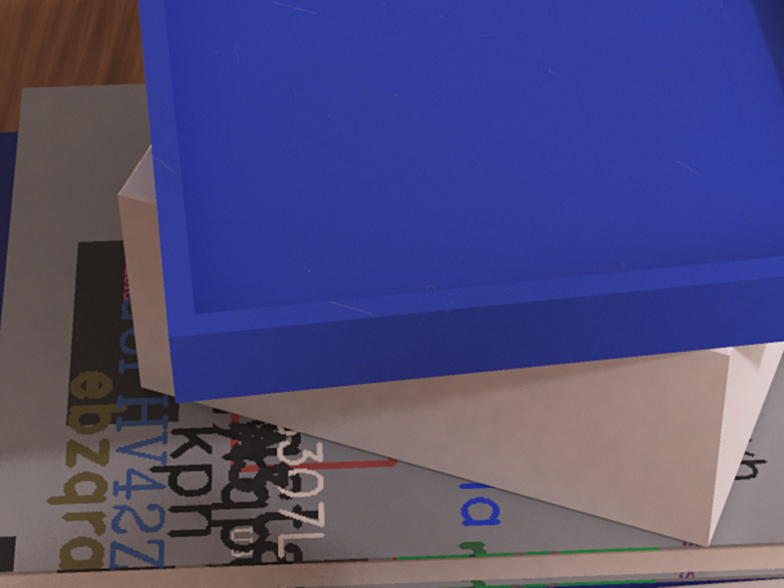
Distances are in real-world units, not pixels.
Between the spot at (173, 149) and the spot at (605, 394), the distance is 3.6 inches.
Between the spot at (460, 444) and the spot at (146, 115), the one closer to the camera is the spot at (460, 444).
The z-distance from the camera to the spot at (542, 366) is 18.5 inches.
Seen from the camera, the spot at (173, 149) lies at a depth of 19.1 inches.
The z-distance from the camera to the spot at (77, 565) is 20.1 inches.
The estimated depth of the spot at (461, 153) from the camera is 19.9 inches.
